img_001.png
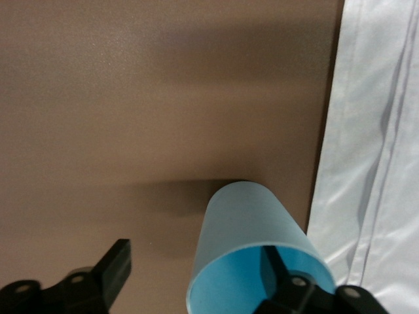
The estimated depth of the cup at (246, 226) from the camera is 13 centimetres.
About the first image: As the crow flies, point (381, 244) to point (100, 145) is 24 centimetres.
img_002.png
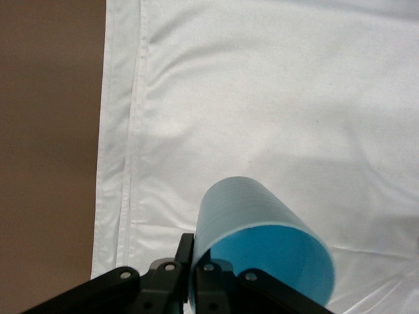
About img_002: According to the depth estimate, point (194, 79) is 32 centimetres from the camera.
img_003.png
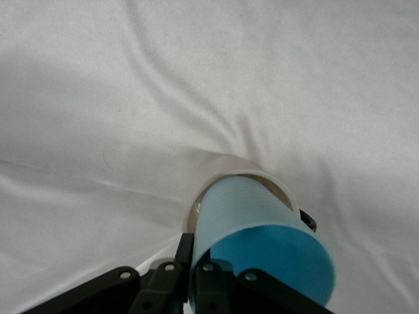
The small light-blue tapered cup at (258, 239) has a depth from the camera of 20 centimetres.
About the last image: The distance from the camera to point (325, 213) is 31 centimetres.
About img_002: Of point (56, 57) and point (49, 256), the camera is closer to point (56, 57).
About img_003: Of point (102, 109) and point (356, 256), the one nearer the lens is point (102, 109).
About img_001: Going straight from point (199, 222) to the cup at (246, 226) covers 9 centimetres.
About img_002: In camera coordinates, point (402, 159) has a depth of 33 centimetres.
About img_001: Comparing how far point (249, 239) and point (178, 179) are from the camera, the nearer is point (249, 239).
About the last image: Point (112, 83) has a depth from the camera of 24 centimetres.
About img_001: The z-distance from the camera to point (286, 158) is 19 centimetres.
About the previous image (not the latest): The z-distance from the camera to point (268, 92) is 32 centimetres.
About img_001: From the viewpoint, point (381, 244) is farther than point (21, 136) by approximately 4 centimetres.
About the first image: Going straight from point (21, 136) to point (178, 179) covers 11 centimetres.
